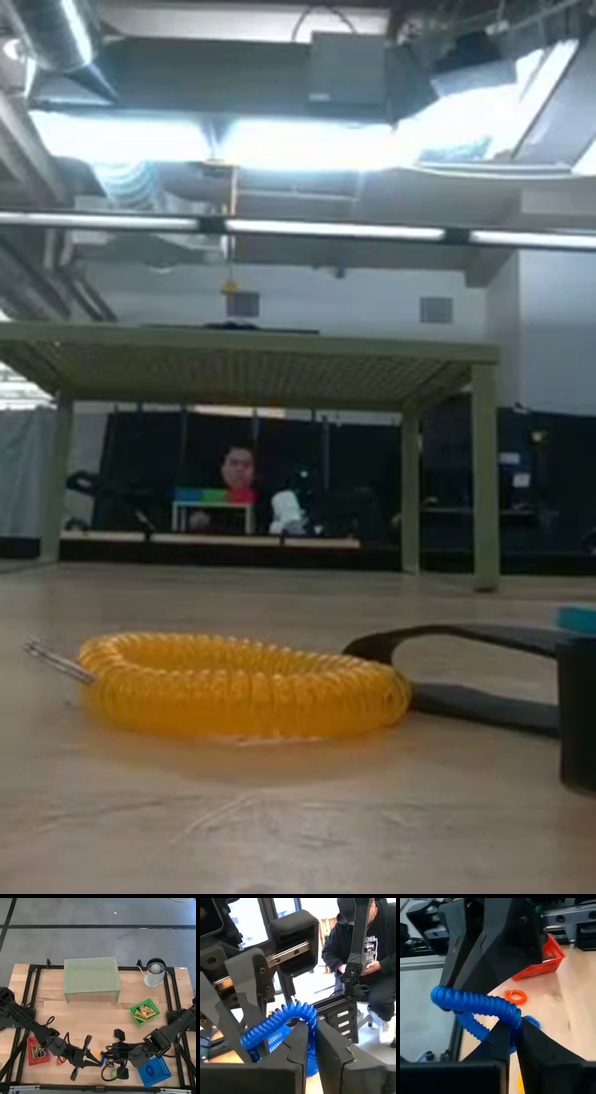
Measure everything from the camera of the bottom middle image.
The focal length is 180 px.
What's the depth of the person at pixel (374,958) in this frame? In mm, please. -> 1268 mm
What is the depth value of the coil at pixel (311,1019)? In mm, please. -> 102 mm
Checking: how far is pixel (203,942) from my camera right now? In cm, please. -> 13.9 cm
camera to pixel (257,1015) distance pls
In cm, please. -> 12.4 cm
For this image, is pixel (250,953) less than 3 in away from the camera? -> nope
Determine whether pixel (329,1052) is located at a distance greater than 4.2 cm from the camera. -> yep
